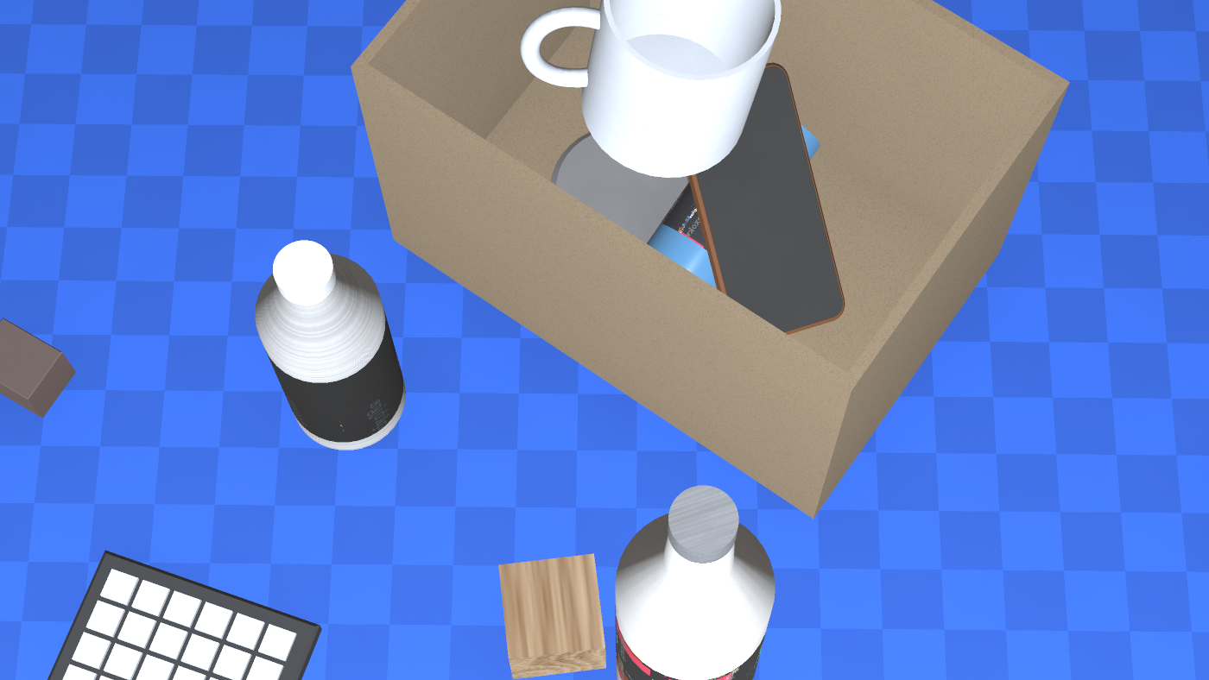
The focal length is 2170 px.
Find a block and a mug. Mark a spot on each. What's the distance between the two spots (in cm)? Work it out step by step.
Block: pixel (553, 616), depth: about 116.2 cm
Mug: pixel (653, 97), depth: about 106.7 cm
Offset across the image: about 27.2 cm
Depth offset = 116.2 - 106.7 = 9.5 cm
Distance = sqrt(offset across the image^2 + depth offset^2) = sqrt(27.2^2 + 9.5^2) = 28.8 cm
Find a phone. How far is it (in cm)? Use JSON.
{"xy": [769, 217], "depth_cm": 117.7}
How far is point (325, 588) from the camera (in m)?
1.222
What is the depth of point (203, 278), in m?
1.289
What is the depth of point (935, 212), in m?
1.283
